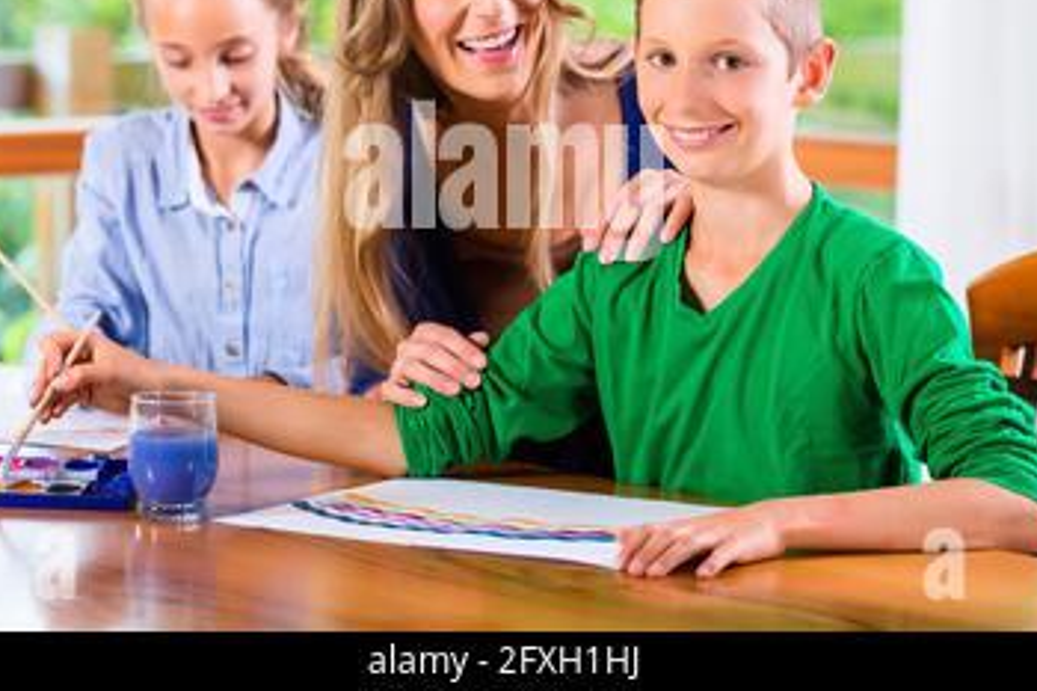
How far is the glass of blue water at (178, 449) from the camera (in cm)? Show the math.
Edges: (172, 391), (172, 523)
Actual size ≈ 11.6 cm
Apparent size = 523 - 391 = 132 px
Focal length ≈ 2110 px
Distance from the camera = focal length × actual size / apparent size = 2110 × 11.6 / 132 = 185.4 cm
